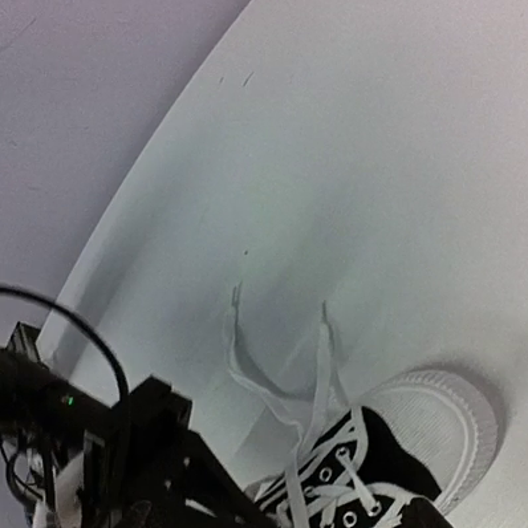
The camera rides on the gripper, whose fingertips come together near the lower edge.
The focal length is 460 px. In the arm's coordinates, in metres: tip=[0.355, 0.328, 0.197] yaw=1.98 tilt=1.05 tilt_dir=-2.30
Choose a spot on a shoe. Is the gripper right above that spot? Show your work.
Shoe: pixel (417, 438)
Where the gripper would land: (477, 490)
Gap right in the picture ~ -0.025 m
Gap up in the picture ~ 0.033 m
Picture right, in the arm's axes = (cos(yaw), sin(yaw)) = (cos(1.98), sin(1.98)) = (-0.398, 0.917)
Picture up, in the arm's axes = (-sin(yaw), cos(yaw)) = (-0.917, -0.398)
Move = gap right * picture right + gap up * picture up = -0.025 * (-0.398, 0.917) + 0.033 * (-0.917, -0.398) = (-0.020, -0.036) m
New position = tip + move = (0.355, 0.328) + (-0.020, -0.036) = (0.335, 0.292) m
Distance to move = sqrt((-0.020)**2 + (-0.036)**2) = 0.041 m
Lined up (within 0.02 m)? 0.041 >= 0.02, so no
